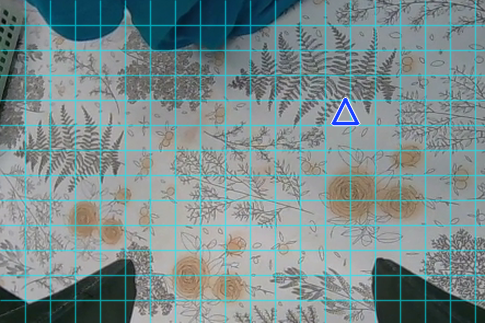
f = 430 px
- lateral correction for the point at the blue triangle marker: 7.9 cm right
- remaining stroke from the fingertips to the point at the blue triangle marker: 23.6 cm
